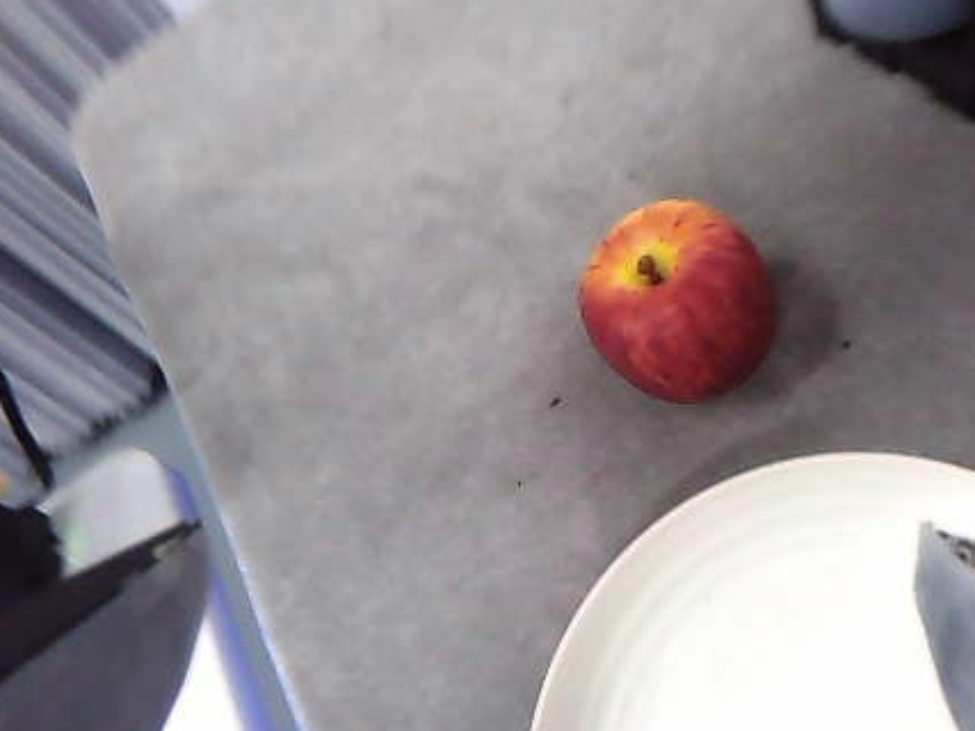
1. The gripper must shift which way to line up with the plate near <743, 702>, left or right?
right
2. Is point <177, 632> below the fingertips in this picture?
yes
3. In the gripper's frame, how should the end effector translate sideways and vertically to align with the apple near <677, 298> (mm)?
right by 32mm, down by 40mm
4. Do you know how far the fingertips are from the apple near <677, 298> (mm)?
roughly 232mm
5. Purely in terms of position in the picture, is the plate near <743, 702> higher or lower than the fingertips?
lower
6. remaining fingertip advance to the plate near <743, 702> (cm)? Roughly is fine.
roughly 16cm
